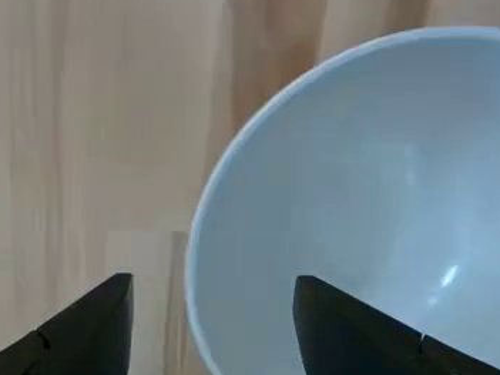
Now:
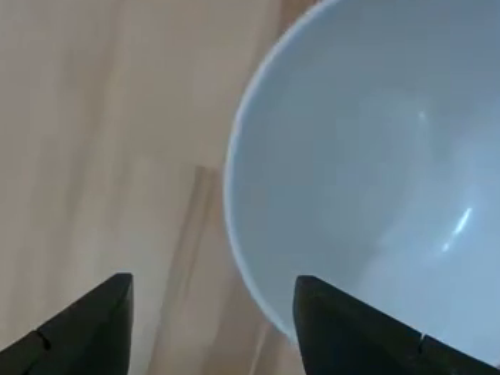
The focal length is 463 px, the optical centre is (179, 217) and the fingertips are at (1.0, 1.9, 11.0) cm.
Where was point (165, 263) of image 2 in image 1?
[158, 348]
